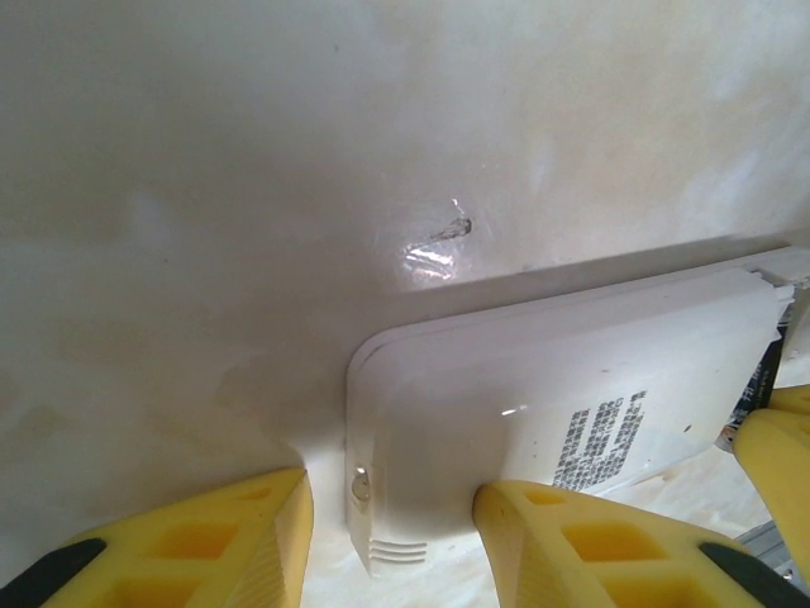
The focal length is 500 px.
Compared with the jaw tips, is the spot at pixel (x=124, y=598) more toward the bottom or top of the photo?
Bottom

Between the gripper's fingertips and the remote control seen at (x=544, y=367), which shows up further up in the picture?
The remote control seen at (x=544, y=367)

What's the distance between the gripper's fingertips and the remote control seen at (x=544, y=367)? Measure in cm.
Around 3.6 cm

